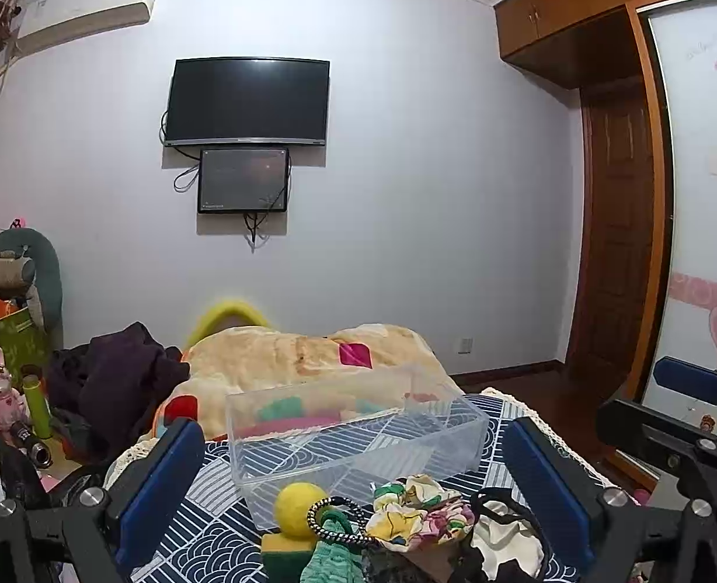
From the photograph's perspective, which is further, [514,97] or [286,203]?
[514,97]

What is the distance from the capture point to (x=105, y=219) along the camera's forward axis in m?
1.355

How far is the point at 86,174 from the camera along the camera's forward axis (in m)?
1.276

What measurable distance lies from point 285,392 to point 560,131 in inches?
98.70

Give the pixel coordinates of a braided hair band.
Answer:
(340, 519)

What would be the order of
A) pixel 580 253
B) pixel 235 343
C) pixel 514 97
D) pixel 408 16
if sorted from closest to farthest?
pixel 235 343 → pixel 408 16 → pixel 514 97 → pixel 580 253

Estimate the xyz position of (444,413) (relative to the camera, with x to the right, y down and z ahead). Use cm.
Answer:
(10.5, 14.6, 40.8)

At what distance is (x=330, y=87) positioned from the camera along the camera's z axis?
5.114 feet

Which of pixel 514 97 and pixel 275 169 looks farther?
pixel 514 97

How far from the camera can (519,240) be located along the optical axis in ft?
6.699

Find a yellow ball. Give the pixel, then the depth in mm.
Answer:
(300, 503), 248 mm

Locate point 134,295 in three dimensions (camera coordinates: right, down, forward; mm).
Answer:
(-1057, 0, 1461)

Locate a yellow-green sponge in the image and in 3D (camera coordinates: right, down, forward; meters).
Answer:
(282, 551), at (-0.060, 0.204, 0.224)

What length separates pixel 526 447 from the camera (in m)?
0.093

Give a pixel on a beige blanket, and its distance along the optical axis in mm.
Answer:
[296,355], 890 mm

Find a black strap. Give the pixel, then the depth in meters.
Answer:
(504, 554), 0.223 meters

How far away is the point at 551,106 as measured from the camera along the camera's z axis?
1965 millimetres

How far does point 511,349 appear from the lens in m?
2.181

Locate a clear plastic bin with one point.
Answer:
[354,438]

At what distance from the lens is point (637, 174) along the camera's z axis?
1.587 metres

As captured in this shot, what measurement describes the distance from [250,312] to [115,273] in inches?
27.74

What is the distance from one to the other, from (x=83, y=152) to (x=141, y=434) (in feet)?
4.734

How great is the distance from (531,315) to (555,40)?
5.703 ft
